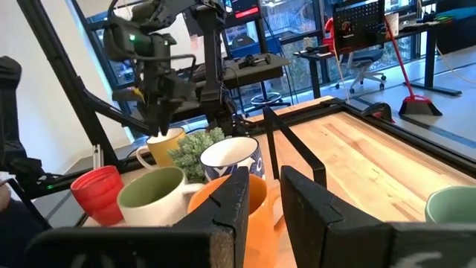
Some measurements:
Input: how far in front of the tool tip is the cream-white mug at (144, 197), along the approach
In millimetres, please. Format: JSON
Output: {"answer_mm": 212}
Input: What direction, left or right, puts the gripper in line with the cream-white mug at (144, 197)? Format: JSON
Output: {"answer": "left"}
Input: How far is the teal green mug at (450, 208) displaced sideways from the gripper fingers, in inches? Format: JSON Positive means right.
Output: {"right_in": 8.1}
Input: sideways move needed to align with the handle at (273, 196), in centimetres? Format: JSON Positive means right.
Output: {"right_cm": 2.1}
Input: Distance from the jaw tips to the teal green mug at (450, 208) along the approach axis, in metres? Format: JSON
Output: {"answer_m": 0.109}
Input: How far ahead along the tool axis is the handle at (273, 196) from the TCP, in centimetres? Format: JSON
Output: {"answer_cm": 11.7}
